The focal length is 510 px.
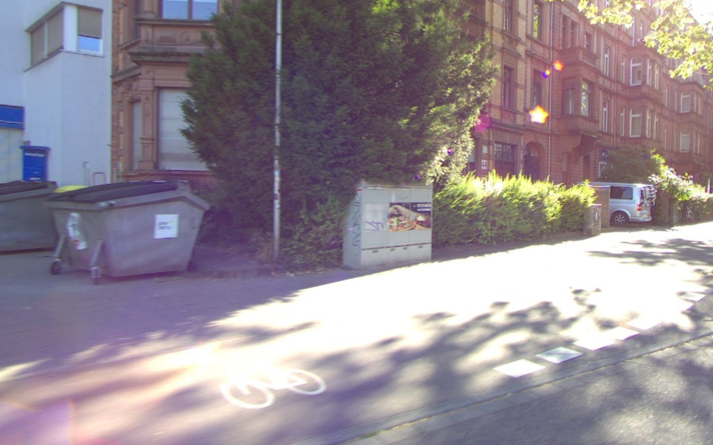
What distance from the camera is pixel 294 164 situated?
8.83 metres

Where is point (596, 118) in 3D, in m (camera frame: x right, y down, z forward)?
(14.00, -5.82, 29.15)

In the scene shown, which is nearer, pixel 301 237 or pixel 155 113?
pixel 301 237

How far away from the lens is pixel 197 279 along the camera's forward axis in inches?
307

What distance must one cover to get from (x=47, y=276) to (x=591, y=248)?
11.6 m

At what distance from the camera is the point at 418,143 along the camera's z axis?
9495mm

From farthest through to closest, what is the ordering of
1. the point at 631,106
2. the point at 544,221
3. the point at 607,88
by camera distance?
the point at 631,106
the point at 607,88
the point at 544,221

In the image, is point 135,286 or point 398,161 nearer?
point 135,286

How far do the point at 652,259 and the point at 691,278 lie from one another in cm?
223

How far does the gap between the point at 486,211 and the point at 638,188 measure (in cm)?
1396

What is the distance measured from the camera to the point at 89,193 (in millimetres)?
7332

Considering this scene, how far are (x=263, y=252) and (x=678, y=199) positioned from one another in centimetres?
2293

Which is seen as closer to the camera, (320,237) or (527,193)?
(320,237)

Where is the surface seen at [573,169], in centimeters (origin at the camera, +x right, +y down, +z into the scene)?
(1298, -307, 3011)

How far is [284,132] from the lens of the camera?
887 cm

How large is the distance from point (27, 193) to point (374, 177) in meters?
7.19

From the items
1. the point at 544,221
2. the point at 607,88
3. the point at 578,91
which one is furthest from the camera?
the point at 607,88

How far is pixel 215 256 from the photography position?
30.4ft

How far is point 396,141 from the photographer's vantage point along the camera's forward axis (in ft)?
30.3

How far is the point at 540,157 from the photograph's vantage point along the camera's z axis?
2803 centimetres

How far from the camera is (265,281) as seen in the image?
7.77 meters

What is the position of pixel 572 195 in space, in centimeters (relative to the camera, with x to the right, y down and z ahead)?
(699, -83, 1633)

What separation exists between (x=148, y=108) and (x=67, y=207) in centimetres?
600
